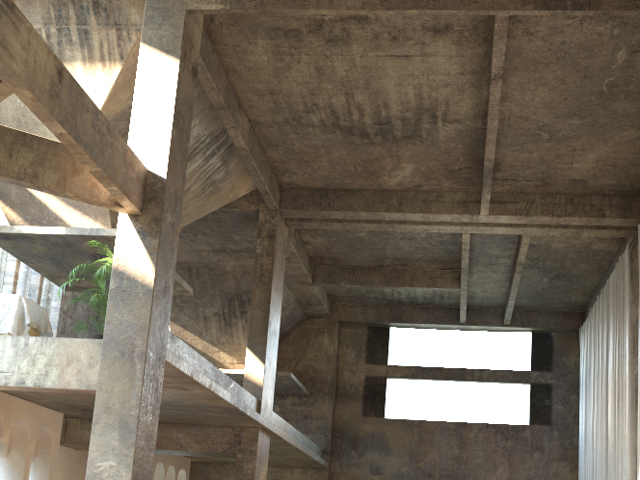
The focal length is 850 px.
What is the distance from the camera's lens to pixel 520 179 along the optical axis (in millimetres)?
18318

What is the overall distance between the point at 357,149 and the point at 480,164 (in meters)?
2.57

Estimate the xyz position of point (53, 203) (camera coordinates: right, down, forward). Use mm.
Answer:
(-4435, -554, 14833)

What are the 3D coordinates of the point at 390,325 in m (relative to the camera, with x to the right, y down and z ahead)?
(2.35, 2.82, 28.07)

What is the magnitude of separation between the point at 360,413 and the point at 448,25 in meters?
16.2

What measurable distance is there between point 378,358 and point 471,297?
3.77 m

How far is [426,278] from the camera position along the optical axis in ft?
79.5

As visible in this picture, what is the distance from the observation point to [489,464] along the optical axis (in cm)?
2597

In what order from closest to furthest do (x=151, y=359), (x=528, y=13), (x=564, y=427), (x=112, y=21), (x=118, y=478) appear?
(x=118, y=478) < (x=151, y=359) < (x=528, y=13) < (x=112, y=21) < (x=564, y=427)

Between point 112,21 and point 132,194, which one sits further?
point 112,21

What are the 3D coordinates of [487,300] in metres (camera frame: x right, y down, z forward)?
(5.29, 1.88, 26.60)

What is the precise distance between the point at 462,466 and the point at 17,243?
16288mm

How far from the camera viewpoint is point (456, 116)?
16.1 meters

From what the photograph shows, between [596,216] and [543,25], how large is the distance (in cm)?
639

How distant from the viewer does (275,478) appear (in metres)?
26.5

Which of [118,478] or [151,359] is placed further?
[151,359]

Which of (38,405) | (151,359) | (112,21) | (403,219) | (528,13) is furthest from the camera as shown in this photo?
(403,219)

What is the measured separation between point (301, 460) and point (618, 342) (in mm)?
9868

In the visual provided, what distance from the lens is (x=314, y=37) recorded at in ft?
46.7

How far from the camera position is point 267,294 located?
62.3ft

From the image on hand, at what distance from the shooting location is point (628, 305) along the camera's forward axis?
1880 cm

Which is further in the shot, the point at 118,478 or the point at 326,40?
the point at 326,40

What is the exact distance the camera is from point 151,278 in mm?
11533
